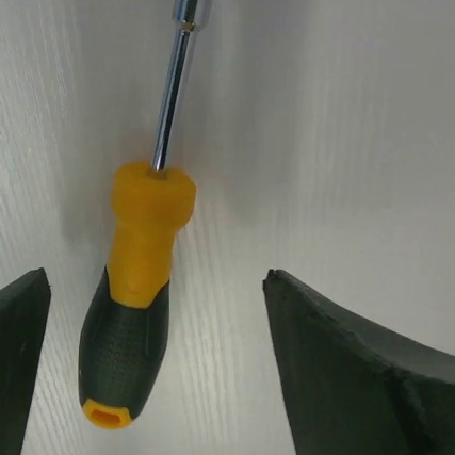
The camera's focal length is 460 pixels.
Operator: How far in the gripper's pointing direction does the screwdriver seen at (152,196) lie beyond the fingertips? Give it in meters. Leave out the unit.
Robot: 0.014
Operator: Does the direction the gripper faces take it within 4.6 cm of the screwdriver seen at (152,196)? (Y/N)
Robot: Y
